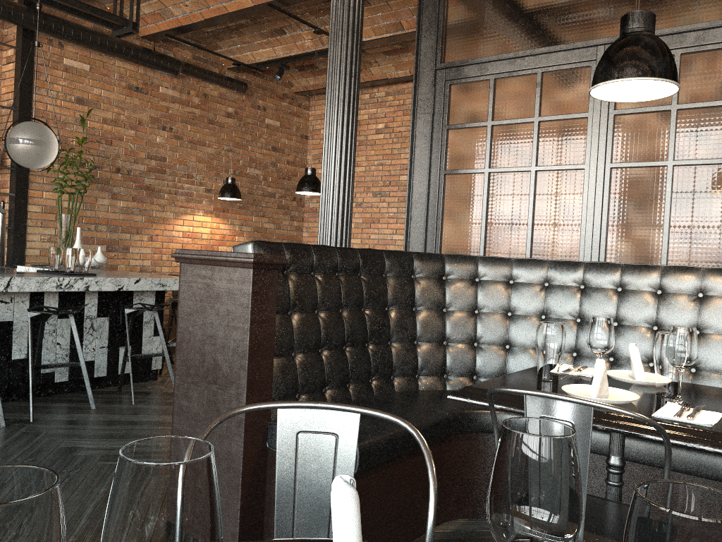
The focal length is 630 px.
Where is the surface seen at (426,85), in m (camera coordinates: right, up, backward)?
(0.45, 1.28, -4.30)

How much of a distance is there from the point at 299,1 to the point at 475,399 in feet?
15.9

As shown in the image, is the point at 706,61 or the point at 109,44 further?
the point at 109,44

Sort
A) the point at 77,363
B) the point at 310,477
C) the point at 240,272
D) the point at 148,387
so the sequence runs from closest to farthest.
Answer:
1. the point at 310,477
2. the point at 240,272
3. the point at 77,363
4. the point at 148,387

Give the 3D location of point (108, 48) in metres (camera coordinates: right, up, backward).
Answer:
(-2.61, 2.30, -6.45)

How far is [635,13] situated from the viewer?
6.86ft

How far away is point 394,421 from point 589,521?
33.5 inches

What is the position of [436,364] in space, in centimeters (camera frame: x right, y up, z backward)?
(40, -49, -326)

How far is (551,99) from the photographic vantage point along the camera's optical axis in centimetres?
379

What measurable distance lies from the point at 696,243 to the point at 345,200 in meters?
1.92

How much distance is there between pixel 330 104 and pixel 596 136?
155 cm

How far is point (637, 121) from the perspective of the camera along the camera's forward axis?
350cm

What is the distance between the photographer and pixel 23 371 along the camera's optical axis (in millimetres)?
4480

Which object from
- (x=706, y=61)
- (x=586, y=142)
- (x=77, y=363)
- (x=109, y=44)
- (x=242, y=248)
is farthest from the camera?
(x=109, y=44)

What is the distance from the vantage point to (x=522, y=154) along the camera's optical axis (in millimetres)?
3890

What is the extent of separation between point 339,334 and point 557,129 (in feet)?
6.34

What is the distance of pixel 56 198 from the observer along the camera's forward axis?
6037 mm

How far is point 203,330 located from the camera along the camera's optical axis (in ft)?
8.20

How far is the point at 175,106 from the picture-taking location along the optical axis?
24.4ft

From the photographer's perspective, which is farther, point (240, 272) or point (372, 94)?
point (372, 94)

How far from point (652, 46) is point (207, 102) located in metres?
6.60

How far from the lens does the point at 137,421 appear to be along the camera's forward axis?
13.5ft

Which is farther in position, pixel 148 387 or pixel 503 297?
pixel 148 387
